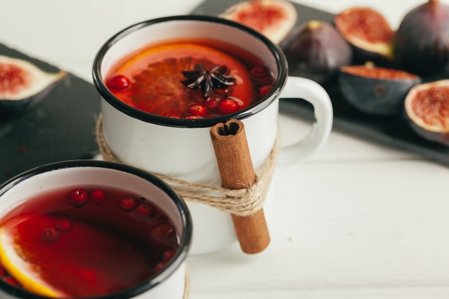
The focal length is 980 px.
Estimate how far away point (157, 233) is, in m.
0.40
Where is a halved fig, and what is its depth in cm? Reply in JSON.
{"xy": [376, 88], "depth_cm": 55.3}
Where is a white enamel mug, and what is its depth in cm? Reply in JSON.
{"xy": [194, 136], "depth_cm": 41.7}
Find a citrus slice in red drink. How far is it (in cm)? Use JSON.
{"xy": [169, 77], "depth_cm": 45.8}
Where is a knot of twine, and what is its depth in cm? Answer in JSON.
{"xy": [211, 192], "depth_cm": 43.5}
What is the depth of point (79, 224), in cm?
40.1
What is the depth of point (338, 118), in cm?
56.0
